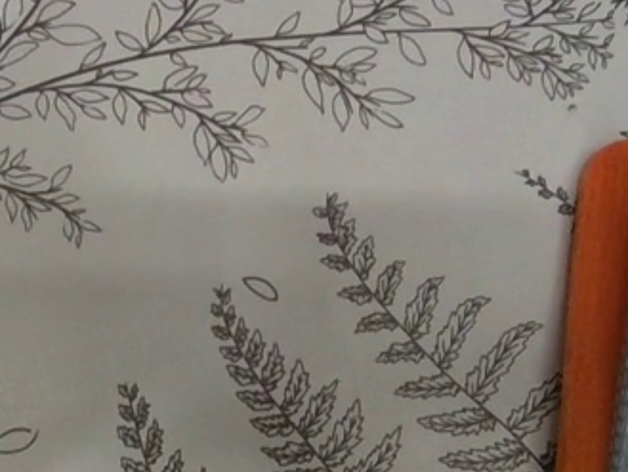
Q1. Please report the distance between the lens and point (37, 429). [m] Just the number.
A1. 0.093

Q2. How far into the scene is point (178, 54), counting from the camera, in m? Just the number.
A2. 0.106

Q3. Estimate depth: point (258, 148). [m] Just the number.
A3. 0.105

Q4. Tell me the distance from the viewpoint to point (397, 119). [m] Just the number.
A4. 0.110

